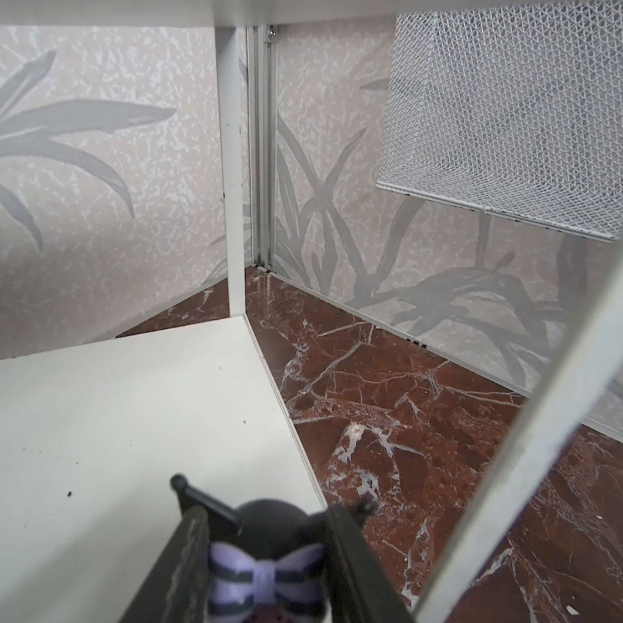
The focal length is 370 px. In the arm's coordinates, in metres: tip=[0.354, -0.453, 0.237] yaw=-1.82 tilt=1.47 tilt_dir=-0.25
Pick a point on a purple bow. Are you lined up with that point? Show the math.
Purple bow: pixel (264, 577)
Going straight down, the gripper lands at: (264, 530)
Gap right in the image ≈ 0.001 m
Gap up in the image ≈ -0.010 m
Image right, in the arm's axes = (cos(yaw), sin(yaw)) = (cos(-1.82), sin(-1.82)) = (-0.247, -0.969)
Image up, in the arm's axes = (-sin(yaw), cos(yaw)) = (0.969, -0.247)
Move = gap right × image right + gap up × image up = 0.001 × (-0.247, -0.969) + (-0.010) × (0.969, -0.247) = (-0.010, 0.002) m
New position = tip + move = (0.354, -0.453) + (-0.010, 0.002) = (0.344, -0.451) m
Length of the move = √((-0.010)² + 0.002²) = 0.010 m
Lined up (within 0.02 m)? 0.010 < 0.02, so yes
